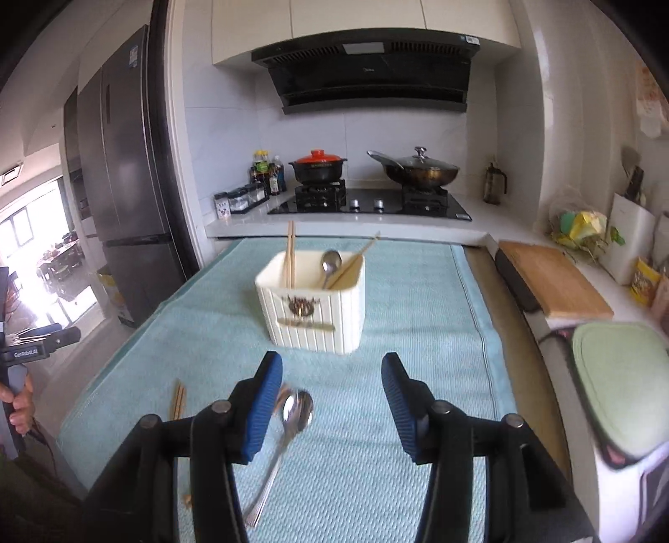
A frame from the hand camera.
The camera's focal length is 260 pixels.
> camera to the surface at (323, 222) distance pls
(Unit: millimetres) A rough figure will do.
~814 mm
> camera to the surface at (252, 499) distance pls
(Unit: millimetres) A rough figure will do.
~219 mm
> camera to the surface at (369, 407) distance pls
(Unit: millimetres) A rough figure will do.
~330 mm
> camera to the surface at (422, 176) distance pls
(Unit: millimetres) A rough figure will do.
~819 mm
